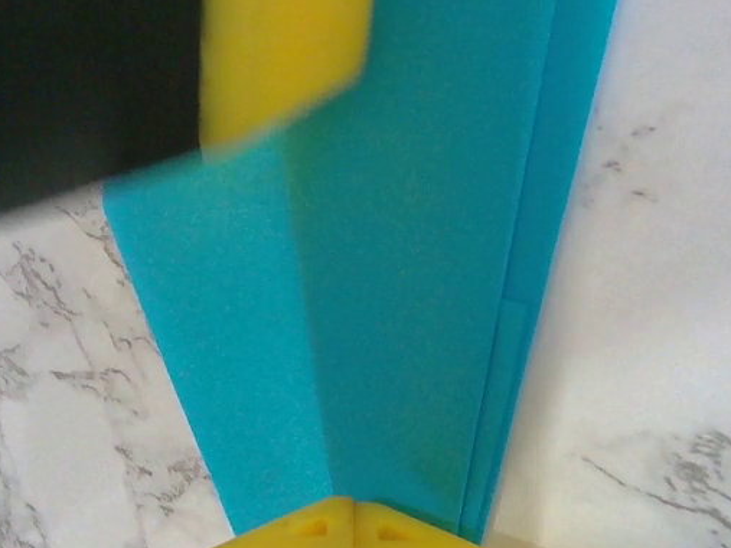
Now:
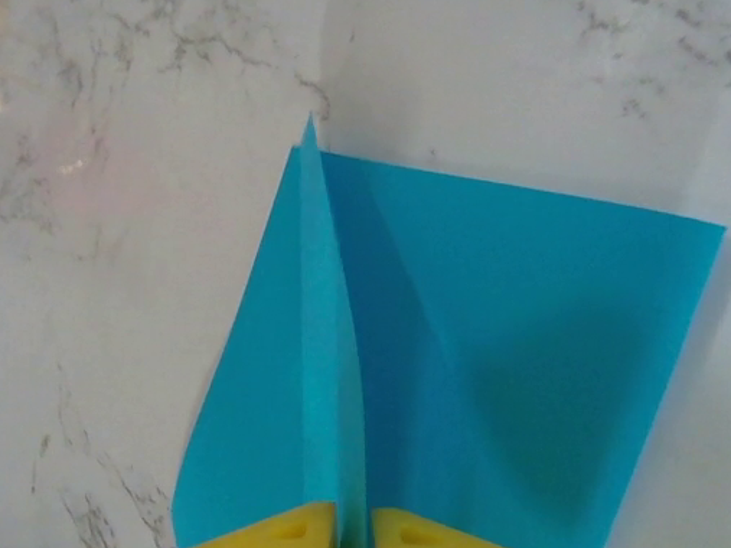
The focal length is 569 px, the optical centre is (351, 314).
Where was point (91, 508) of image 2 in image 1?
[22, 253]
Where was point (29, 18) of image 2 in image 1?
out of view
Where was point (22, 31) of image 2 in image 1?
out of view
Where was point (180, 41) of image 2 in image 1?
out of view
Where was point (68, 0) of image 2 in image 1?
out of view
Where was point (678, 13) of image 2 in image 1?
out of view
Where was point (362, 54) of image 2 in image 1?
out of view
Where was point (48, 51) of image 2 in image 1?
out of view
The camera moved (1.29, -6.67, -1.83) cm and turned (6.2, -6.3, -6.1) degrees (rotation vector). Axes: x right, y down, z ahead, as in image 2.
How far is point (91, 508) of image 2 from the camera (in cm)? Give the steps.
Same point in image 1: (22, 253)
Lens distortion: small
Corrected for the turn = (22, 253) rotated by (-6.2, 6.3, 6.1) degrees = (108, 287)
Disparity in y = 287 − 508 = -221 px
Pixels from centre = 287 − 314 = -27 px
Depth = (focal length × move down − pixels from centre × move ahead) / disparity = (569 × (-6.67) − (-27) × (-1.83)) / (-221) = (-3795.23 − 49.41) / (-221) = -3844.64 / (-221) = 17.4 cm
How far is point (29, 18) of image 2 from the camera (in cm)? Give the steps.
Same point in image 1: out of view, so can't triangulate
Depth ≈ 25.1 cm
